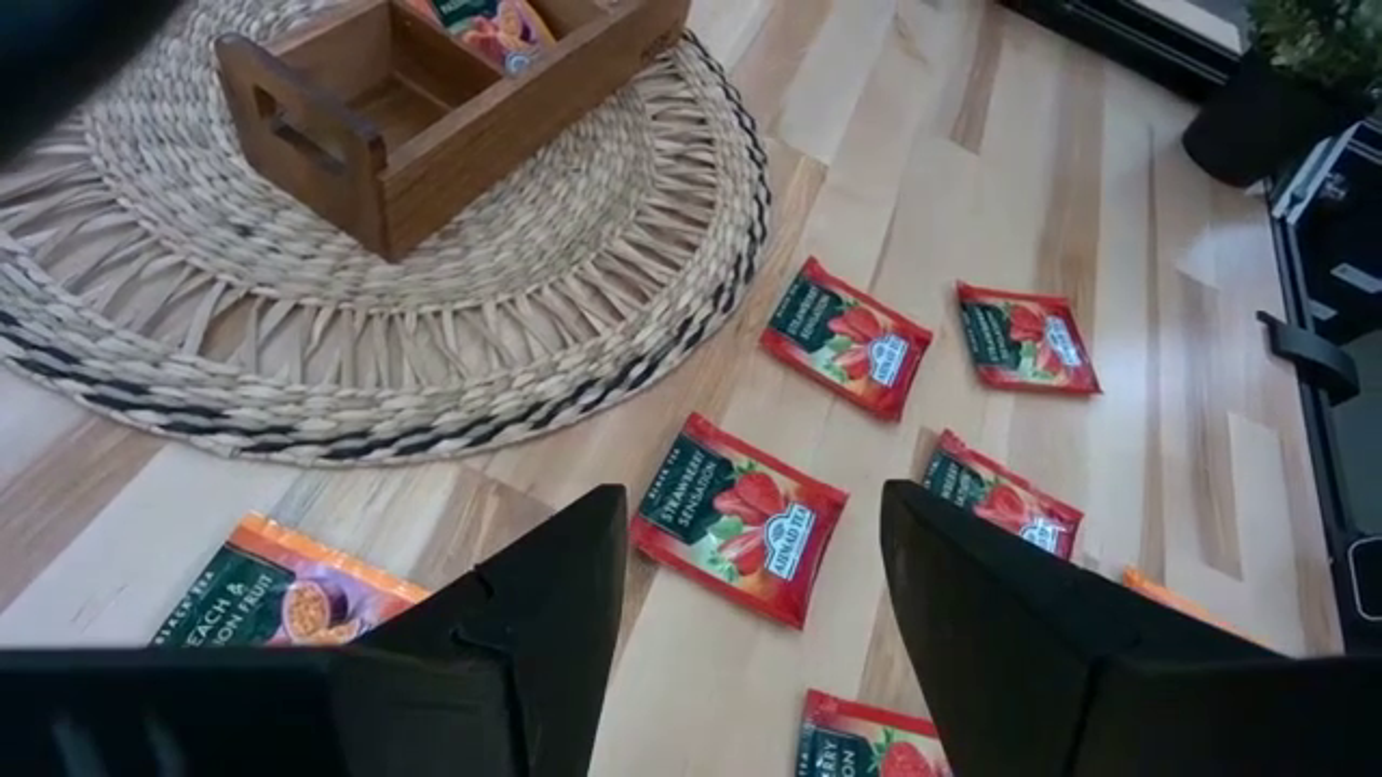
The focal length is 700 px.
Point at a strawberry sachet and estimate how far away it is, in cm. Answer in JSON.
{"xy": [737, 519], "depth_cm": 28.0}
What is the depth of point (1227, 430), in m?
0.390
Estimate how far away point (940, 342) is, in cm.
36.3
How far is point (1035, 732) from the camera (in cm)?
6.7
